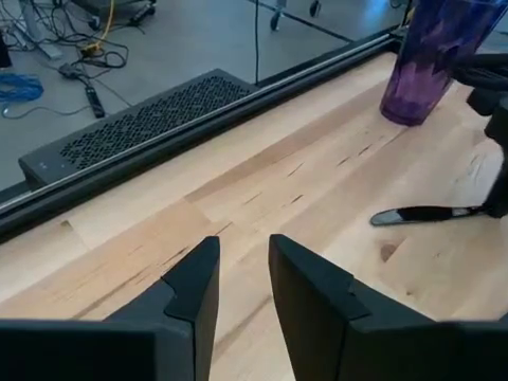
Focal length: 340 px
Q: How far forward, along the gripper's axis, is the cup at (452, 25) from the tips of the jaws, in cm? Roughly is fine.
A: 31
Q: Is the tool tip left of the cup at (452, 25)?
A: yes
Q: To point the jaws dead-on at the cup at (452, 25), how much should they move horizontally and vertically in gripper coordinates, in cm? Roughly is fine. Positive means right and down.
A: 25, -10
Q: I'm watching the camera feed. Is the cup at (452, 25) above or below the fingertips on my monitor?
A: above
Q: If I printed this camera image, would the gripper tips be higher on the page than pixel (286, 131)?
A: no
